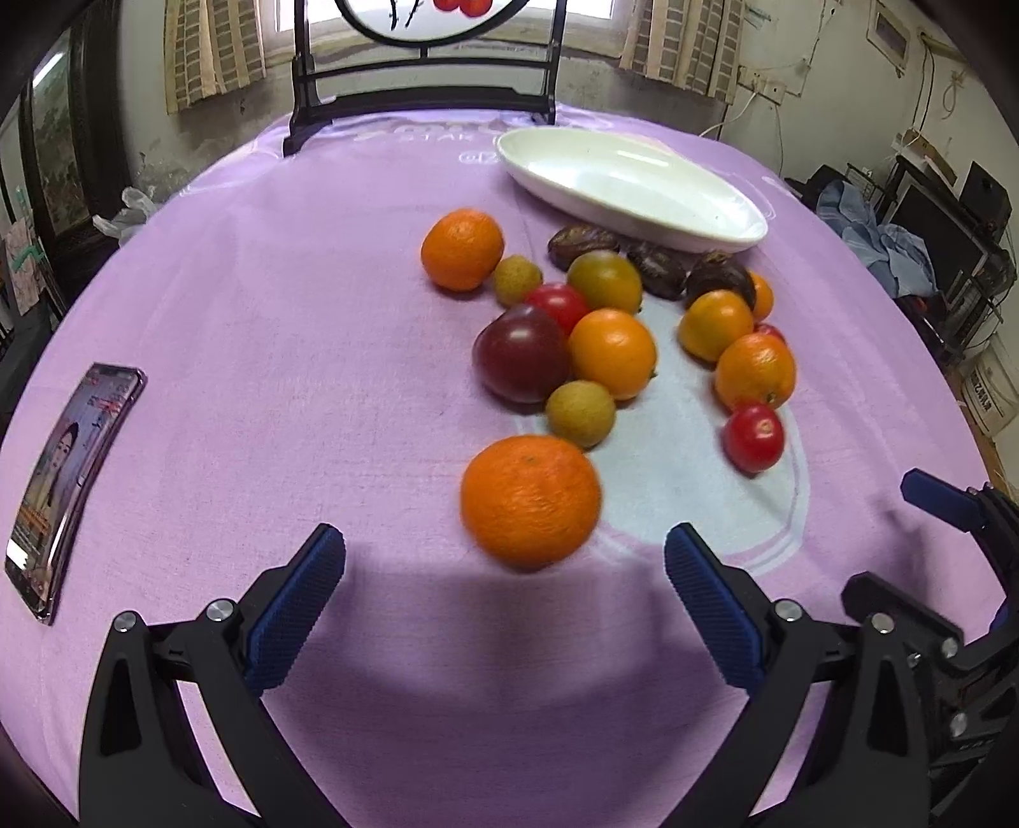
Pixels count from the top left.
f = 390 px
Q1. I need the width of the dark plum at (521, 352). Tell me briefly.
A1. 3.8 cm, roughly.

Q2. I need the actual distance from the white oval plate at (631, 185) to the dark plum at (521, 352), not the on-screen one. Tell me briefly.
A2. Just about 29.7 cm.

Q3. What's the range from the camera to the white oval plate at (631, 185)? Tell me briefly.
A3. 32.1 cm or so.

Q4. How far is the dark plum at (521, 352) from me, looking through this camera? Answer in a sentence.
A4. The camera is 14.2 cm from the dark plum at (521, 352).

